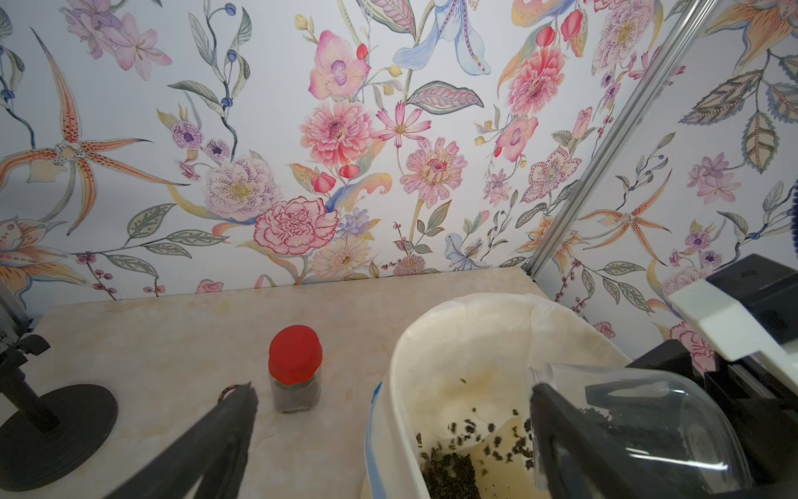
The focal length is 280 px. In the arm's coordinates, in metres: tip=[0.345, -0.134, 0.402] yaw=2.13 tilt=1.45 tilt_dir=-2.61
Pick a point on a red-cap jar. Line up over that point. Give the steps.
Red-cap jar: pixel (294, 366)
Spot straight below the gripper: below the picture
Gap right in the picture ~ -0.074 m
Gap up in the picture ~ 0.167 m
Picture right, in the arm's axes = (cos(yaw), sin(yaw)) = (cos(2.13), sin(2.13)) = (-0.531, 0.848)
Picture up, in the arm's axes = (-sin(yaw), cos(yaw)) = (-0.848, -0.531)
Move = gap right * picture right + gap up * picture up = -0.074 * (-0.531, 0.848) + 0.167 * (-0.848, -0.531) = (-0.102, -0.151) m
Goal = tip + move = (0.345, -0.134) + (-0.102, -0.151) = (0.243, -0.285) m
Distance to move = sqrt((-0.102)**2 + (-0.151)**2) = 0.182 m
Lined up to begin with (within 0.02 m)? 0.182 >= 0.02, so no
